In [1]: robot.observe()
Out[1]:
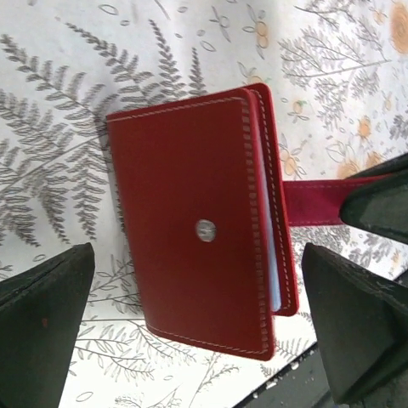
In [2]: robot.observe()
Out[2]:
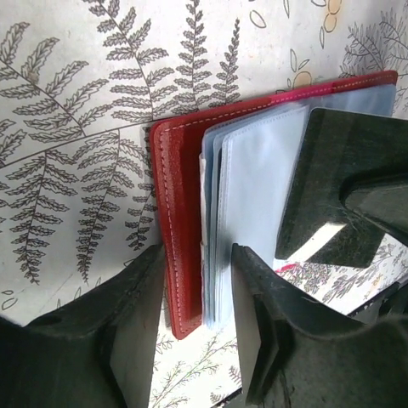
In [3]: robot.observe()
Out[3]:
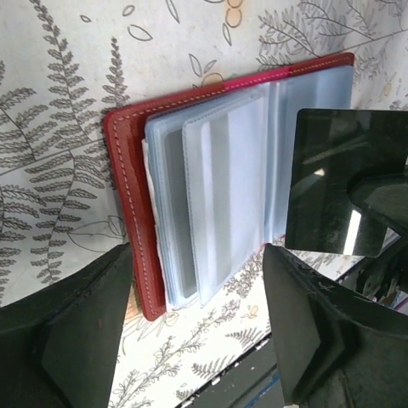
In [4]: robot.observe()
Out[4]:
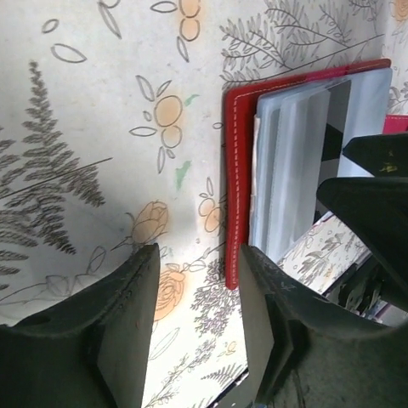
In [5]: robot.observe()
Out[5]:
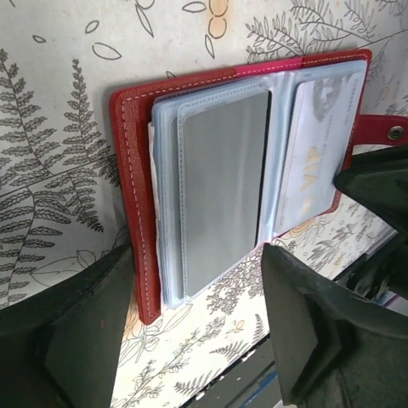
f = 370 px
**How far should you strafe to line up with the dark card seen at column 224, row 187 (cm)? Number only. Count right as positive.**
1.1

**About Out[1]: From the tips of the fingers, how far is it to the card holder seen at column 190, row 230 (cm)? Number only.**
1.1

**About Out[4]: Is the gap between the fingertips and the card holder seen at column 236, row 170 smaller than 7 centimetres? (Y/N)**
Y.

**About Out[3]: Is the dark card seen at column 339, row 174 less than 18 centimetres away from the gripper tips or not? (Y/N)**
Y.

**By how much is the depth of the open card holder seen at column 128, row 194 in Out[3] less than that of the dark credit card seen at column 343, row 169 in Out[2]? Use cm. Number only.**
2.7

